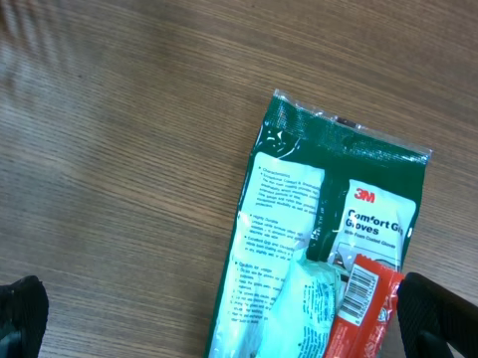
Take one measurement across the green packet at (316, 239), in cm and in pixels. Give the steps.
Actual size ≈ 12.8 cm
Opposite edges: (235, 221), (403, 260)
Apparent size = √((403 − 235)² + (260 − 221)²) = 172 px
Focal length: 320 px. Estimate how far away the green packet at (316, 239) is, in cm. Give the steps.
Distance = focal length × actual size ÷ apparent size = 320 × 12.8 ÷ 172 = 23.8 cm
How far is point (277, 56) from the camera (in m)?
0.252
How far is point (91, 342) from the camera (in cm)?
21.1
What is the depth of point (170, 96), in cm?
23.5
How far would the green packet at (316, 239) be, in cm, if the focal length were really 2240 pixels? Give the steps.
Distance = focal length × actual size ÷ apparent size = 2240 × 12.8 ÷ 172 = 166.7 cm
